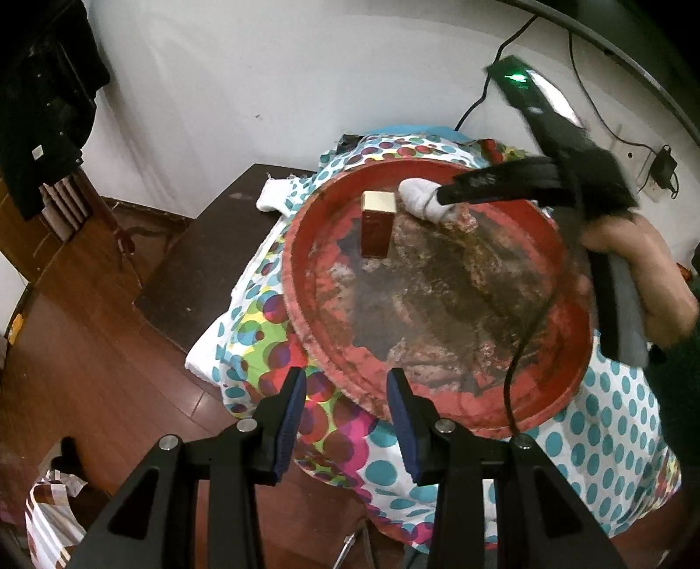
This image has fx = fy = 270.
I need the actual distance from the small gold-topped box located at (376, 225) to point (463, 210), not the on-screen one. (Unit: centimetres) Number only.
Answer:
15.4
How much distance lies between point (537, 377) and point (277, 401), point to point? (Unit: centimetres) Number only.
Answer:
23.4
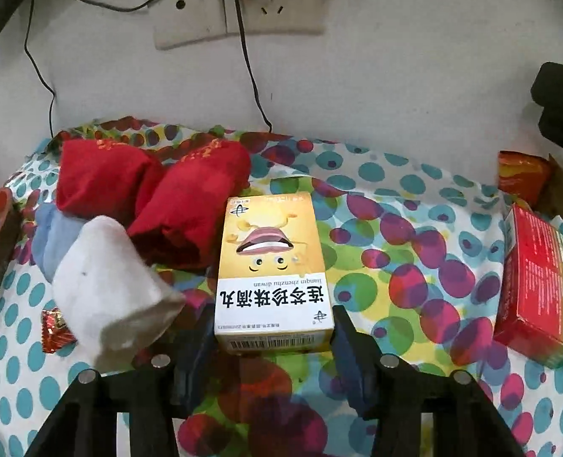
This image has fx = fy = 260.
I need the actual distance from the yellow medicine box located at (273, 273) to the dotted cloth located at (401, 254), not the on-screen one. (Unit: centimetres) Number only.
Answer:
8.8
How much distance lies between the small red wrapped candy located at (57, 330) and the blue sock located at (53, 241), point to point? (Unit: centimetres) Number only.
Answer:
5.9
